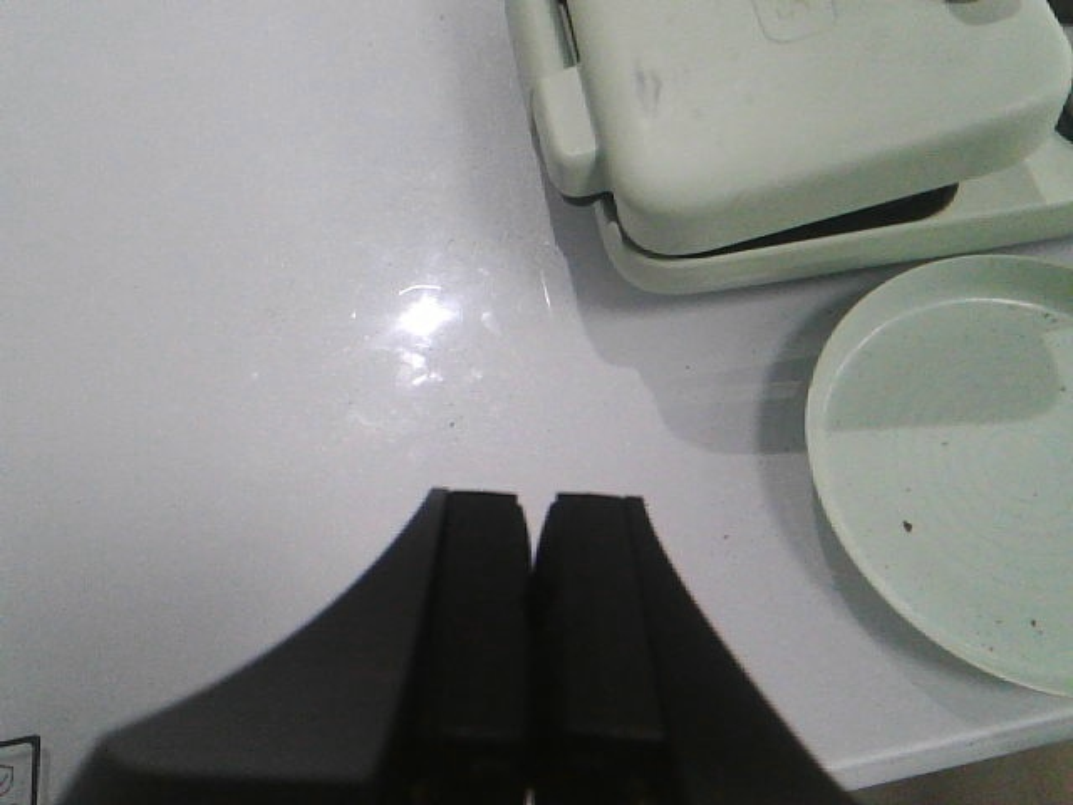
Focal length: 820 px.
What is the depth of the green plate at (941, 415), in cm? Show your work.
Physical size ≈ 16.3 cm
Edges: (939, 262), (939, 643)
Size in the image = 643 − 262 = 381 px
Depth = focal length × physical size / size in the image = 820 × 16.3 / 381 = 35.1 cm
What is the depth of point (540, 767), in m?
0.072
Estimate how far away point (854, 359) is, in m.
0.368
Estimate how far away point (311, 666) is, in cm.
7.3
